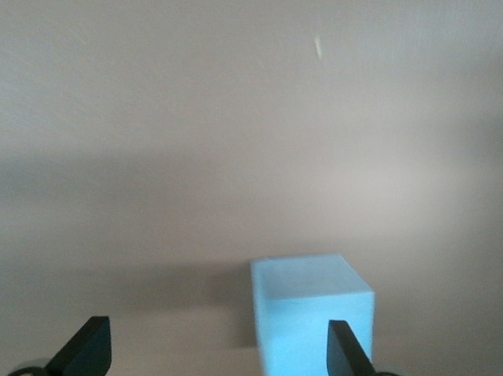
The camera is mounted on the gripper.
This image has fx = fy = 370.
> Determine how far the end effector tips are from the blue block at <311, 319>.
5.5 centimetres
